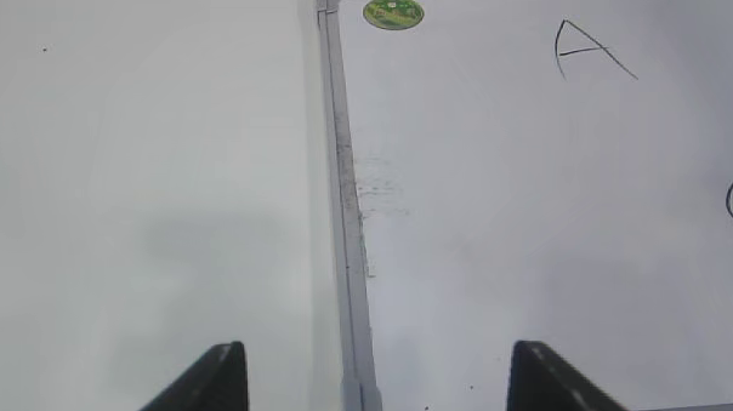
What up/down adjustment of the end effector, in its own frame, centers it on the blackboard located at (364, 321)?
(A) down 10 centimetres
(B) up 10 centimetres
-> A
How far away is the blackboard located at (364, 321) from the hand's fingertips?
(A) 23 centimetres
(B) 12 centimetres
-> A
